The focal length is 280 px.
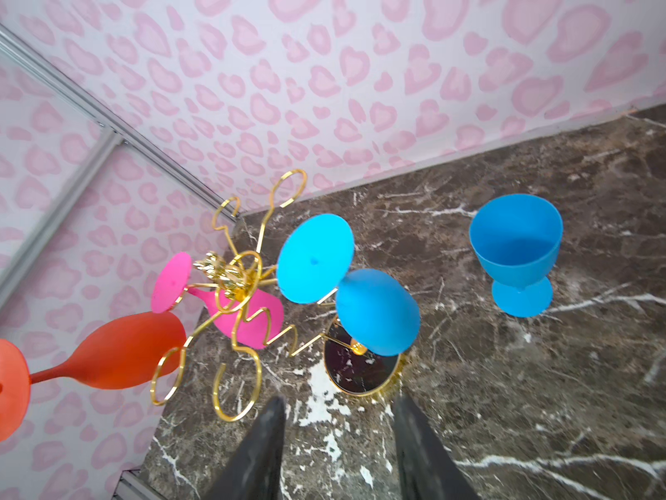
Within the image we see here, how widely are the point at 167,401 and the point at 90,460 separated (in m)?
0.179

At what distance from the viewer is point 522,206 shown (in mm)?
316

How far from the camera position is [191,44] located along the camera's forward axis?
549 millimetres

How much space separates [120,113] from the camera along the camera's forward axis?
0.736 m

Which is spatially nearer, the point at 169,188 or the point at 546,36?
the point at 546,36

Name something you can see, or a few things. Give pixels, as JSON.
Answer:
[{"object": "orange wine glass", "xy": [121, 350]}, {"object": "wine glass rack", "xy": [227, 273]}]

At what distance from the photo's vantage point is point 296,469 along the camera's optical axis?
0.474m

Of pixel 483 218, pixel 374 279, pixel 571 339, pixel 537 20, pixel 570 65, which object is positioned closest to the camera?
pixel 374 279

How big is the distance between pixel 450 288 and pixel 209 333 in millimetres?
639

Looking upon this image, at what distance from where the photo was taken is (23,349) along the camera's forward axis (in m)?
0.596

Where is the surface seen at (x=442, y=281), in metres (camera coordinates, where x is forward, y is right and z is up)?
(0.482, 0.190, -0.051)

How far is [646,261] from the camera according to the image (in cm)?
34.8

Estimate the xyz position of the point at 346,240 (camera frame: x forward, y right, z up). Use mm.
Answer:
(219, 11, 7)

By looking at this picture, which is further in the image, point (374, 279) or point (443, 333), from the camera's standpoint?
point (443, 333)

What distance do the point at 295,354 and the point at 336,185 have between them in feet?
1.389

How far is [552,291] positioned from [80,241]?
3.190 feet

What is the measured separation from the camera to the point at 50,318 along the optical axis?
0.632 meters

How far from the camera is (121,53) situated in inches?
23.46
